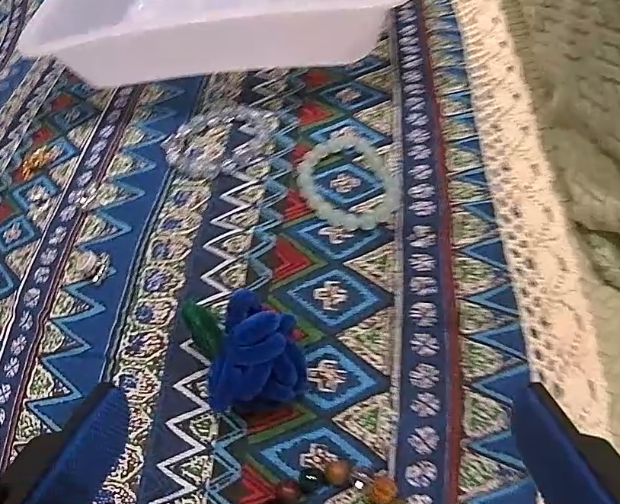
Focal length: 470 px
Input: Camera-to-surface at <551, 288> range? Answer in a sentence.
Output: The camera is separated from the surface at <551, 288> by 0.202 m.
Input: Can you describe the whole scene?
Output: A cloth with blue, red and white geometric patterns and a cream lace edge is spread out, with beaded bracelets and a fuzzy blue flower lying on it. A white plastic container sits at the top, and two blue-padded gripper fingers reach in from the bottom corners. Pale green knitted-looking fabric is visible on the right.
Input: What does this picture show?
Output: A gripper is held over a patterned cloth with a fuzzy blue flower, some beaded bracelets and a white container on it.
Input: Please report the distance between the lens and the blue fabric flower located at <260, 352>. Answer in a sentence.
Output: The camera's distance to the blue fabric flower located at <260, 352> comes out to 0.166 m.
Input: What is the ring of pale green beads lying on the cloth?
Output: It looks like a beaded bracelet.
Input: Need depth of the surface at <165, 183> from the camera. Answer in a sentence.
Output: The picture puts the surface at <165, 183> at a depth of 0.267 m.
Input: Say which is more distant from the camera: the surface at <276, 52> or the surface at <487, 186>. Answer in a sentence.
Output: Between the surface at <276, 52> and the surface at <487, 186>, the one lying at greater depth is the surface at <276, 52>.
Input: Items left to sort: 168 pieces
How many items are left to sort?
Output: There are 168 pieces left to sort.
